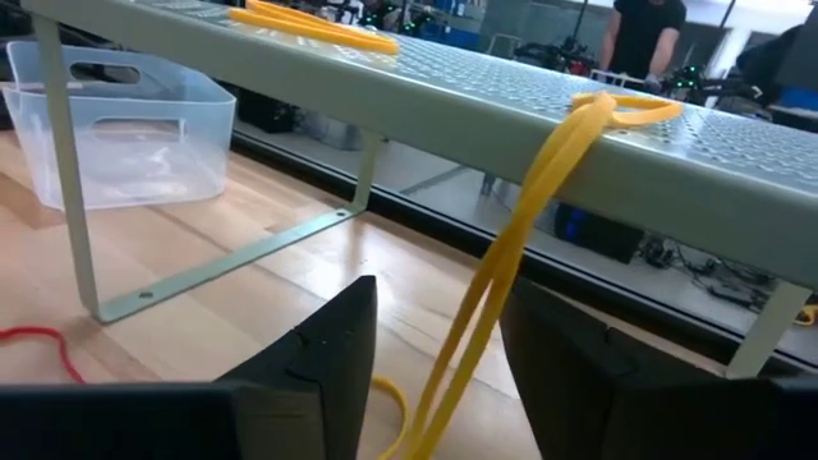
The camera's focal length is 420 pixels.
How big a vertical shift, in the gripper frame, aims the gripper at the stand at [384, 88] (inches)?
You need 2.0in up.
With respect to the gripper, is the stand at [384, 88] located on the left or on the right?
Left, no doubt.
